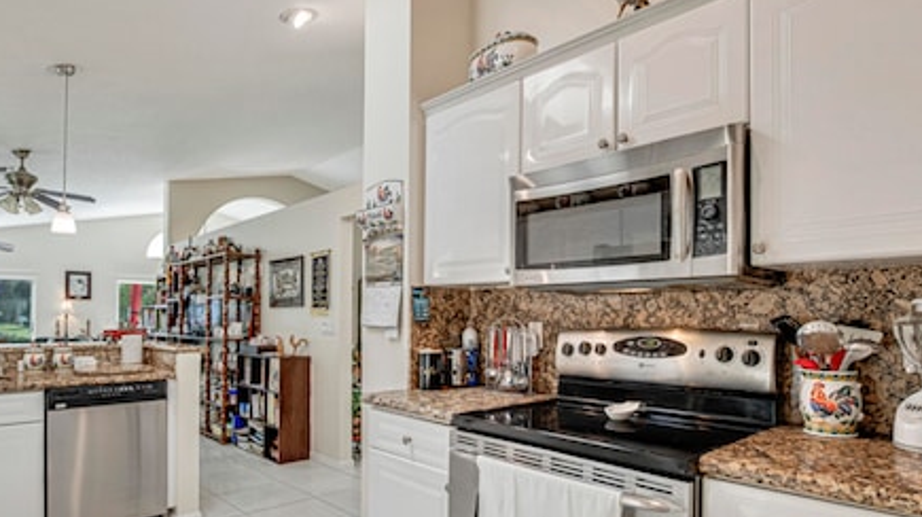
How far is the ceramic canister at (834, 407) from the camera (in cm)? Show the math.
Endpoints: (831, 371), (831, 437)
Actual size ~ 17.6 cm
Apparent size = 437 - 371 = 66 px
Focal length ~ 580 px
Distance = focal length * actual size / apparent size = 580 * 17.6 / 66 = 154.7 cm
